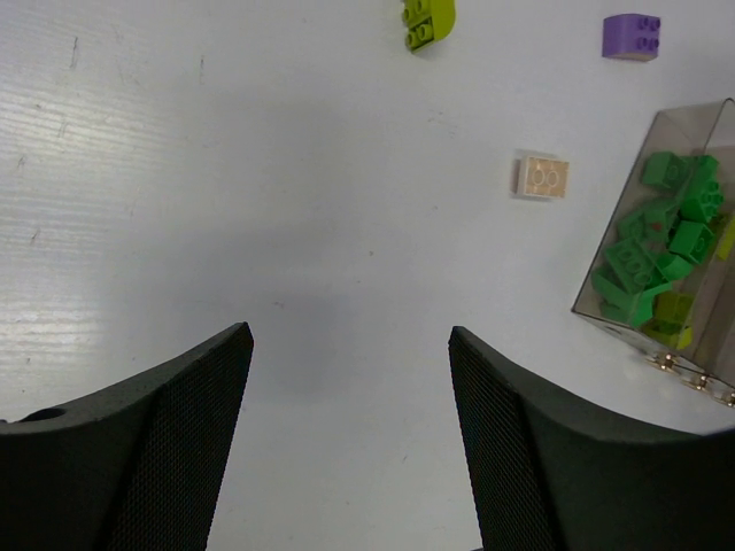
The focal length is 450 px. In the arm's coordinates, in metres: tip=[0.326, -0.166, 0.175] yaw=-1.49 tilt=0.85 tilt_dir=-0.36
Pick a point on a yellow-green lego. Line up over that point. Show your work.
Yellow-green lego: at (427, 17)
Where the gripper would land: (249, 275)
Gap right in the picture ≈ 0.110 m
Gap up in the picture ≈ 0.168 m
Picture right, in the arm's axes = (cos(yaw), sin(yaw)) = (cos(-1.49), sin(-1.49)) = (0.081, -0.997)
Picture up, in the arm's axes = (-sin(yaw), cos(yaw)) = (0.997, 0.081)
Move = gap right × picture right + gap up × picture up = 0.110 × (0.081, -0.997) + 0.168 × (0.997, 0.081) = (0.176, -0.096) m
New position = tip + move = (0.326, -0.166) + (0.176, -0.096) = (0.502, -0.262) m
Distance to move = √(0.176² + (-0.096)²) = 0.200 m
Already lined up (within 0.02 m)? 0.200 ≥ 0.02, so no
